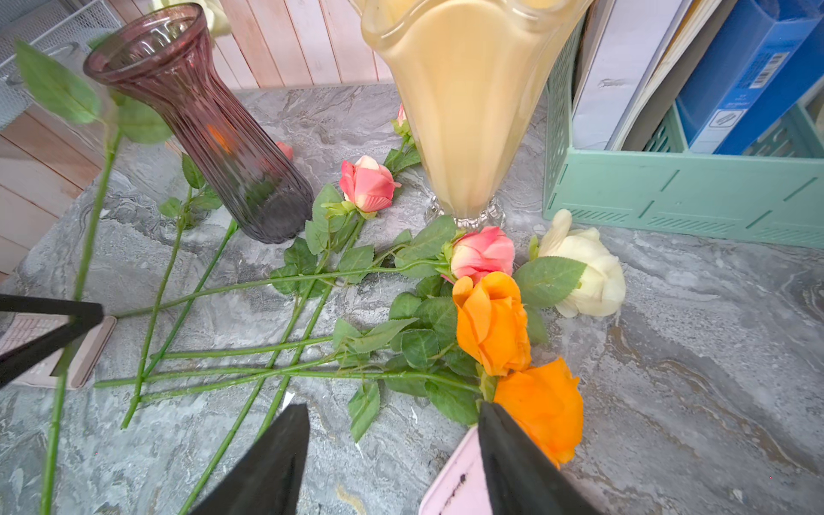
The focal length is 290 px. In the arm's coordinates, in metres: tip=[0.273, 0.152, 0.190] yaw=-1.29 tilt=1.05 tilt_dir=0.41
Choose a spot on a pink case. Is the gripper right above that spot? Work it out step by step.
Pink case: pixel (456, 496)
Going straight down, the gripper lands at: (442, 440)
Offset right in the picture ≈ 0.010 m
Offset up in the picture ≈ -0.032 m
Picture right, in the arm's axes = (cos(yaw), sin(yaw)) = (cos(-1.29), sin(-1.29)) = (0.277, -0.961)
Picture up, in the arm's axes = (-sin(yaw), cos(yaw)) = (0.961, 0.277)
Move = offset right × picture right + offset up × picture up = 0.010 × (0.277, -0.961) + (-0.032) × (0.961, 0.277) = (-0.028, -0.018) m
Target = tip + move = (0.273, 0.152) + (-0.028, -0.018) = (0.245, 0.134) m
Distance to move = √((-0.028)² + (-0.018)²) = 0.033 m
Lined up (within 0.02 m)? 0.033 ≥ 0.02, so no
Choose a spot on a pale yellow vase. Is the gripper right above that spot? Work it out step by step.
Pale yellow vase: pixel (470, 54)
Going straight down, the gripper lands at: (442, 440)
Offset right in the picture ≈ 0.043 m
Offset up in the picture ≈ 0.149 m
Picture right, in the arm's axes = (cos(yaw), sin(yaw)) = (cos(-1.29), sin(-1.29)) = (0.277, -0.961)
Picture up, in the arm's axes = (-sin(yaw), cos(yaw)) = (0.961, 0.277)
Move = offset right × picture right + offset up × picture up = 0.043 × (0.277, -0.961) + 0.149 × (0.961, 0.277) = (0.155, 0.000) m
Target = tip + move = (0.273, 0.152) + (0.155, 0.000) = (0.428, 0.152) m
Distance to move = √(0.155² + 0.000²) = 0.155 m
Lined up (within 0.02 m)? 0.155 ≥ 0.02, so no
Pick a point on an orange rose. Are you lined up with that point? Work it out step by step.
Orange rose: pixel (493, 338)
Going straight down, the gripper lands at: (442, 440)
Offset right in the picture ≈ 0.048 m
Offset up in the picture ≈ 0.059 m
Picture right, in the arm's axes = (cos(yaw), sin(yaw)) = (cos(-1.29), sin(-1.29)) = (0.277, -0.961)
Picture up, in the arm's axes = (-sin(yaw), cos(yaw)) = (0.961, 0.277)
Move = offset right × picture right + offset up × picture up = 0.048 × (0.277, -0.961) + 0.059 × (0.961, 0.277) = (0.070, -0.030) m
Target = tip + move = (0.273, 0.152) + (0.070, -0.030) = (0.343, 0.122) m
Distance to move = √(0.070² + (-0.030)²) = 0.076 m
Lined up (within 0.02 m)? 0.076 ≥ 0.02, so no
